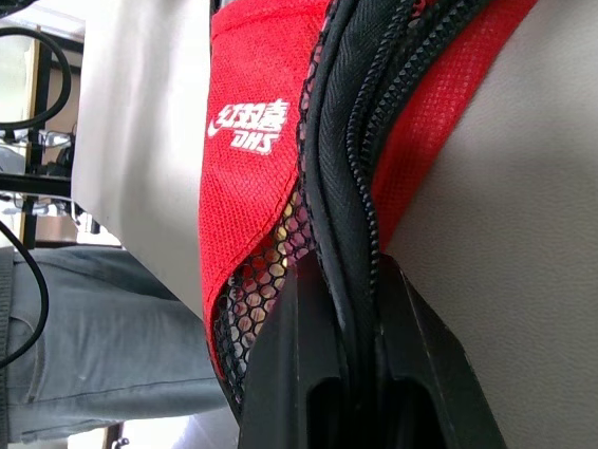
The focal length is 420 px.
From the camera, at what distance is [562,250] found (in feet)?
0.262

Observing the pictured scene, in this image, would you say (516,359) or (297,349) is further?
(516,359)

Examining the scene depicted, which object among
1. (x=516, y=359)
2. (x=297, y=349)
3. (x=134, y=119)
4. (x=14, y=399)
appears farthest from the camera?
(x=14, y=399)

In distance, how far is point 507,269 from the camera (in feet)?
0.288

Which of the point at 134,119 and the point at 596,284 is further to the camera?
the point at 134,119

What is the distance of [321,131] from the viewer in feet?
0.255

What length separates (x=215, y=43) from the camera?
0.494 ft

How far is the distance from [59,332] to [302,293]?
61.4cm

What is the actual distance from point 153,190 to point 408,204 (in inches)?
9.51

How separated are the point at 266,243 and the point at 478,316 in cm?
5.1

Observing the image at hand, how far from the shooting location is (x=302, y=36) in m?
0.117

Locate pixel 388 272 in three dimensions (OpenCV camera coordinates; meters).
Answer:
(0.016, 0.009, 0.077)

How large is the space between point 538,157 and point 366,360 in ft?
0.183

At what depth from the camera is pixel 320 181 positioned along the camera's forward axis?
0.076m

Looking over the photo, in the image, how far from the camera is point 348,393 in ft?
0.207

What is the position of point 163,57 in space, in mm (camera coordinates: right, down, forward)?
(-97, -119, 295)

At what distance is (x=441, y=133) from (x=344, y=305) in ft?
0.154

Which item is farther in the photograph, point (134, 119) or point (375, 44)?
point (134, 119)

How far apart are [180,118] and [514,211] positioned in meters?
0.224

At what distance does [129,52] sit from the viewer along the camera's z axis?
36.8 centimetres

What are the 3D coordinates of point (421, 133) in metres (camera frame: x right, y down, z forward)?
(0.026, -0.020, 0.090)

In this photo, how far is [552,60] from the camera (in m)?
0.084

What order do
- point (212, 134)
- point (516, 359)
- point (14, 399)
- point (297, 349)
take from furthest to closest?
1. point (14, 399)
2. point (212, 134)
3. point (516, 359)
4. point (297, 349)
